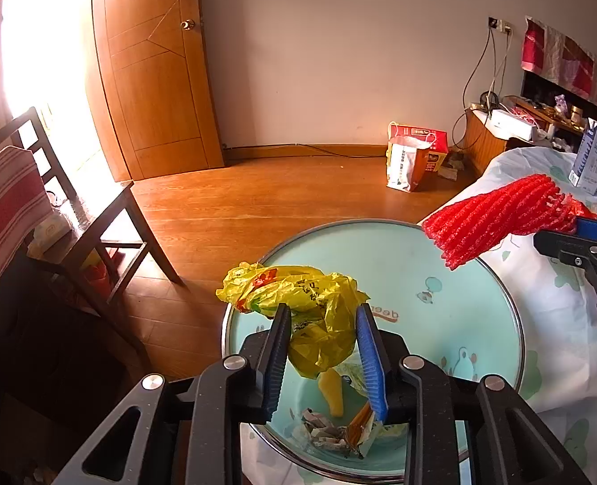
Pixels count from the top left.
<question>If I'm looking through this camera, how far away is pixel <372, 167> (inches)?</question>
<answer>61.8 in</answer>
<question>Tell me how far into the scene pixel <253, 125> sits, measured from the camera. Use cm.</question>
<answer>163.3 cm</answer>
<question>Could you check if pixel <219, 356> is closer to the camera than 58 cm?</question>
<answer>no</answer>
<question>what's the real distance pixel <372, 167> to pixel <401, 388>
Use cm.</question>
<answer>163.4 cm</answer>
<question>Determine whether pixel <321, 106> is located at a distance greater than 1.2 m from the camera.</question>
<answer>yes</answer>
